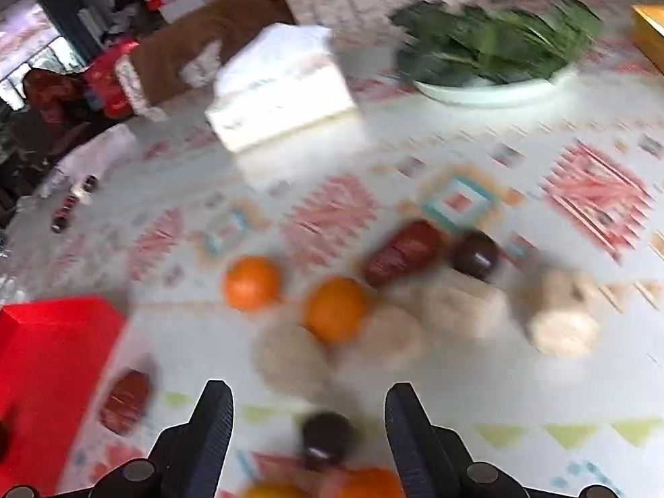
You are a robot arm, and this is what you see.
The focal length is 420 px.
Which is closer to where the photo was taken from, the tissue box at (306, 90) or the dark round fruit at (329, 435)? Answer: The dark round fruit.
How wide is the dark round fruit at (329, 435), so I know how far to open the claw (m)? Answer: 0.024 m.
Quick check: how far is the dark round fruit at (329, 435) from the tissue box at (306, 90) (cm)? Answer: 32.0 cm.
